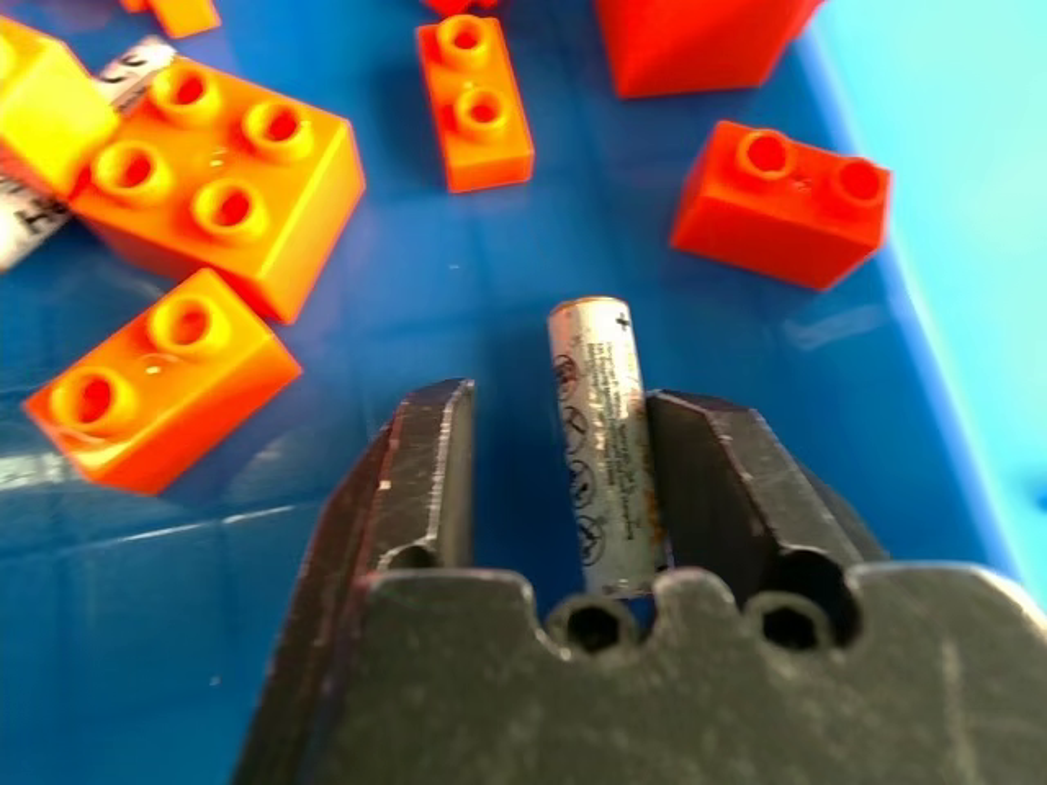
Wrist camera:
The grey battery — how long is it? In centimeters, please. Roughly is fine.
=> ~5 centimetres
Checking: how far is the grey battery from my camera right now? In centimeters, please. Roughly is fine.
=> ~11 centimetres
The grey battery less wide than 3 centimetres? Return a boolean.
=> True
